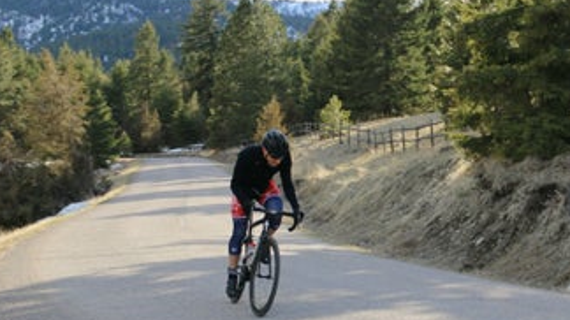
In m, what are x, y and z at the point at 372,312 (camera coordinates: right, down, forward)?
(0.95, 1.64, 8.26)

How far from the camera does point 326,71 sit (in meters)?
61.8

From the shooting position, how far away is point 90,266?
14218mm

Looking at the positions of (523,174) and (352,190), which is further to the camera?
(352,190)

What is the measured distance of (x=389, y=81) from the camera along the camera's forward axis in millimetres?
56343

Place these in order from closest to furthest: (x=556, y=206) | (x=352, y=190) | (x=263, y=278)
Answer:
(x=263, y=278), (x=556, y=206), (x=352, y=190)

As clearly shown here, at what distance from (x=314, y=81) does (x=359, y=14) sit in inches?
529

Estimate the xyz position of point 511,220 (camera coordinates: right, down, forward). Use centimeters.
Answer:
(439, 118, 1449)

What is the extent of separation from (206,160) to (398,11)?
2223 cm

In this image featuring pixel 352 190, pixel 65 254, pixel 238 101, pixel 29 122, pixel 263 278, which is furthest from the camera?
pixel 238 101

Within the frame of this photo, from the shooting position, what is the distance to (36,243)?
1926cm

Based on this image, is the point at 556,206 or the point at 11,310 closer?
the point at 11,310

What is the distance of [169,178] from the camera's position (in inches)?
1865

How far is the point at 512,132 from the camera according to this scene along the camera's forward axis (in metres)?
15.6

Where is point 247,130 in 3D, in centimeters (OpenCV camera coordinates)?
(-322, -260, 6835)

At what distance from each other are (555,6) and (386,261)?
6.14 metres

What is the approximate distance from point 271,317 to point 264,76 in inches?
2394

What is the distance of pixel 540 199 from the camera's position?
14250 millimetres

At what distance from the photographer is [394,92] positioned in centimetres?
5617

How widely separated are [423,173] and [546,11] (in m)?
7.38

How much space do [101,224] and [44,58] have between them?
165ft

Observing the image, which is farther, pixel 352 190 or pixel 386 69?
pixel 386 69

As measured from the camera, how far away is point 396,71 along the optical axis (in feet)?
184
